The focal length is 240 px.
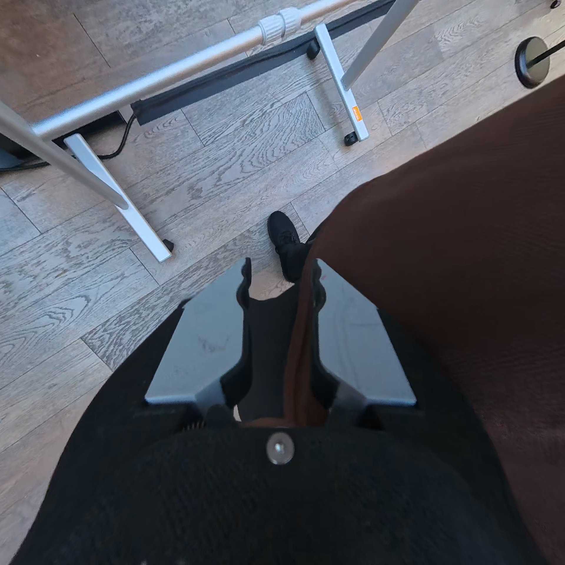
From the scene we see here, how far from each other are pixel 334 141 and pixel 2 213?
1.187m

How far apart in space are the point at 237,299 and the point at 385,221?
10.8 centimetres

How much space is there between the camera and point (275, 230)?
90.5 cm

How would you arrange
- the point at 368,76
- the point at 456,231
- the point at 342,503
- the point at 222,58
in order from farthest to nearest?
the point at 368,76 → the point at 222,58 → the point at 456,231 → the point at 342,503

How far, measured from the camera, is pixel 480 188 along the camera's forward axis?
118 mm

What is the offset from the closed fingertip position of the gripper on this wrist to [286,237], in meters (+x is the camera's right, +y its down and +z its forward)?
(0.016, -0.157, 0.747)

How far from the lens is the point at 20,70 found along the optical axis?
708mm

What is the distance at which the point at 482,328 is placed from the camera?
9.4cm

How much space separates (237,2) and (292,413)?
1331 millimetres

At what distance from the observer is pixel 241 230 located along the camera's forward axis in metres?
0.937

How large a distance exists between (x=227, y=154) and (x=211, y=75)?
27.4 cm

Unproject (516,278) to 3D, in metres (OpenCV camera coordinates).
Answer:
(0.091, -0.002, 0.092)

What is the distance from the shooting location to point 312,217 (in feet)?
3.345

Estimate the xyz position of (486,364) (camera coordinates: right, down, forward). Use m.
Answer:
(0.077, 0.031, 0.090)

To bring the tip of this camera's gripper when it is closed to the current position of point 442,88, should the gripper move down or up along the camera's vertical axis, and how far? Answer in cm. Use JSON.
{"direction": "up", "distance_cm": 93.7}

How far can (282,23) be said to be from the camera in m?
0.444

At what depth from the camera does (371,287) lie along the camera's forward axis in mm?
135

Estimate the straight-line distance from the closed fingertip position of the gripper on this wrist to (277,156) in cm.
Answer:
94.3

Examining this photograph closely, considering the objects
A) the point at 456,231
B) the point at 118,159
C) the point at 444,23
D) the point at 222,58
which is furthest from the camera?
the point at 444,23

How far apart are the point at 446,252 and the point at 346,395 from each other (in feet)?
0.309

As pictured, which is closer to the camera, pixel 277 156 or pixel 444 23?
pixel 277 156

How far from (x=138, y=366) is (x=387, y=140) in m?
1.341

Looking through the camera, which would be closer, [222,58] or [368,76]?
[222,58]

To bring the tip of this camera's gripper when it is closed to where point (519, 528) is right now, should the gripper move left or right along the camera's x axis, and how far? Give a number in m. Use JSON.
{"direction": "right", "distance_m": 0.043}

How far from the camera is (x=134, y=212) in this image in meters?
0.753

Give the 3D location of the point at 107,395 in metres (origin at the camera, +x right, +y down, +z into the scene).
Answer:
(-0.047, 0.030, 0.064)

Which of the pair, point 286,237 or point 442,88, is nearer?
point 286,237
